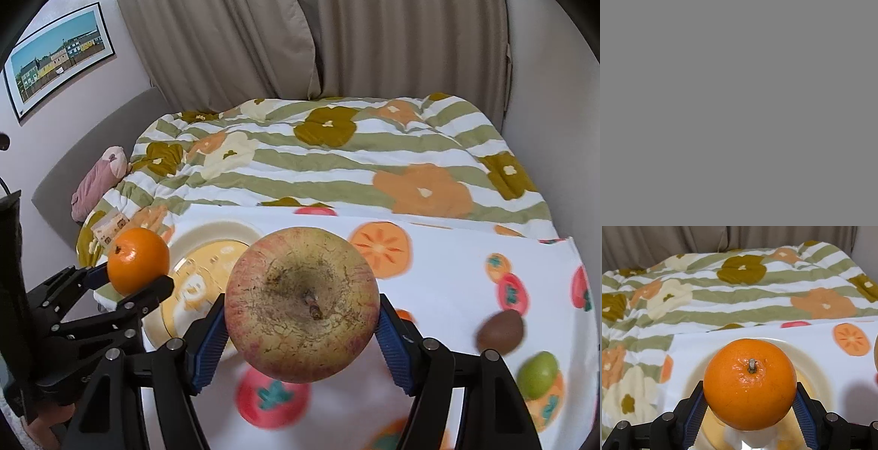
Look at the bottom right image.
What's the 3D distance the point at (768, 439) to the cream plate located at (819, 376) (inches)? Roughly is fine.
Approximately 4 in

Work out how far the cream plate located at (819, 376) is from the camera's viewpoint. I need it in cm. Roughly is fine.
Approximately 20 cm

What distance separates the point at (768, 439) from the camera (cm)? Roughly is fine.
Approximately 18 cm

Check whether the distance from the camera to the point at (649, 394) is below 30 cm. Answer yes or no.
No

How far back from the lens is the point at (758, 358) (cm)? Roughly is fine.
Approximately 9 cm

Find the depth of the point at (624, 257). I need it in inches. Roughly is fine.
Approximately 40 in

